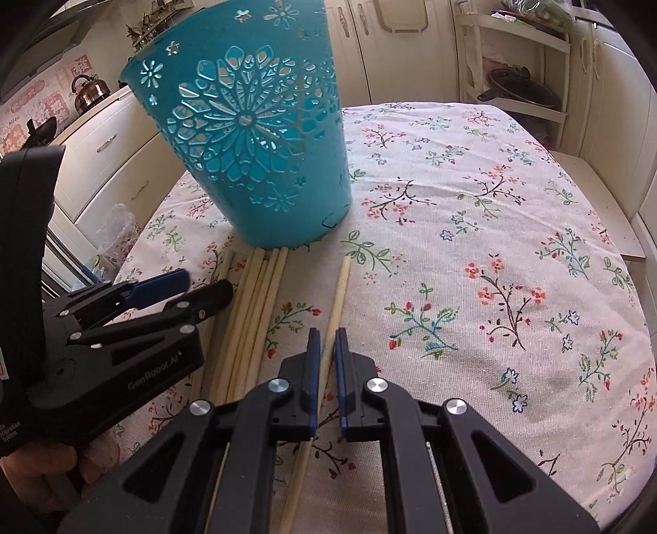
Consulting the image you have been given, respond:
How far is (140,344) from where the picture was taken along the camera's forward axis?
75mm

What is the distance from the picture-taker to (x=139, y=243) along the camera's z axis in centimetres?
24.2

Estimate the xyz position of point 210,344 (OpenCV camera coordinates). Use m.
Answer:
(-0.076, 0.044, 0.145)

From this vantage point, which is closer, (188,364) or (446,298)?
(188,364)

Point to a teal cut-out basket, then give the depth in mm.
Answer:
[255, 139], 106 mm

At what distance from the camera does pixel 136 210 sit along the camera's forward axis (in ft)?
3.186

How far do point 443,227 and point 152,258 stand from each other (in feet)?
0.881

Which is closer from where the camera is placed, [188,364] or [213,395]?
[188,364]

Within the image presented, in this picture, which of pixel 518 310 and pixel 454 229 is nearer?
pixel 518 310

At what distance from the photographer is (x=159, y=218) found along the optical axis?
0.852 feet

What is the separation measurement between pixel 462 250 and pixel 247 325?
0.141 m

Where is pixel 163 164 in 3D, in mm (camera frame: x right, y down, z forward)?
(-922, -618, 1086)

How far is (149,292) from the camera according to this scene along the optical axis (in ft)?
0.457

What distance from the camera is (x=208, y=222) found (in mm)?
224

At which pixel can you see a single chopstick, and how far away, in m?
(337, 296), 0.145 m

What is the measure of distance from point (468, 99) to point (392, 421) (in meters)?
1.026

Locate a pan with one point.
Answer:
(522, 90)

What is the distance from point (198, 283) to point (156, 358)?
118 mm

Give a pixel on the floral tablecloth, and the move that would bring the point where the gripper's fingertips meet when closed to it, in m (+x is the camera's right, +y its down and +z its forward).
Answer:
(472,246), offset (0.090, -0.054, 0.012)

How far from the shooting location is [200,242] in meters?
0.210

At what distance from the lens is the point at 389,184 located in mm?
195
